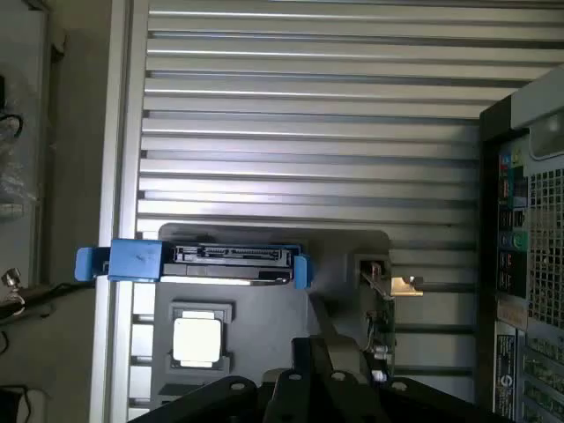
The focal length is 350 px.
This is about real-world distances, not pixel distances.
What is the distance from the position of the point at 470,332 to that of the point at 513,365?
4.1 centimetres

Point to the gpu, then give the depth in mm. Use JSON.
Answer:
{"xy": [381, 304], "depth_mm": 278}

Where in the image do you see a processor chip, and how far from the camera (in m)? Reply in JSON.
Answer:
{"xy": [199, 339], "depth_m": 0.310}

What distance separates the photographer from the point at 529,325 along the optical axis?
0.267 meters

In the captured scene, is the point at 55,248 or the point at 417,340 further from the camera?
the point at 55,248

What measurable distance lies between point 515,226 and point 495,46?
0.603 ft

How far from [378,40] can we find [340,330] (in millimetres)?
284

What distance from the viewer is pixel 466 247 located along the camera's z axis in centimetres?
33.3

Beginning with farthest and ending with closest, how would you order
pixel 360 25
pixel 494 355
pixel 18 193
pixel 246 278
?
pixel 18 193 → pixel 360 25 → pixel 494 355 → pixel 246 278

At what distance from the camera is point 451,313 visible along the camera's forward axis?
0.331 meters

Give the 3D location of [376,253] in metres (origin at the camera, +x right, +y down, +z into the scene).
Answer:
(0.090, 0.036, 0.327)

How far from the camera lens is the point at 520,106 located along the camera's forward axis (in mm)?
267

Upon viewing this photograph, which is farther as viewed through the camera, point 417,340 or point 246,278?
point 417,340

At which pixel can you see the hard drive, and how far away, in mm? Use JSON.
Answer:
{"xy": [233, 260], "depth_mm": 178}

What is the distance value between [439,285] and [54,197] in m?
1.268

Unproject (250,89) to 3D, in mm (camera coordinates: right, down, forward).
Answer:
(-30, -125, 342)

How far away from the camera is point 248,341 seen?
0.324 m

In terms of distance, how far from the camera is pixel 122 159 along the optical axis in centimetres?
34.7

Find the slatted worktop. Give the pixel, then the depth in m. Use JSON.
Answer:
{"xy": [309, 106], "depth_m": 0.341}

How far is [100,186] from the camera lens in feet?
3.894

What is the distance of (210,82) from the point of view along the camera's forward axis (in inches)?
13.51
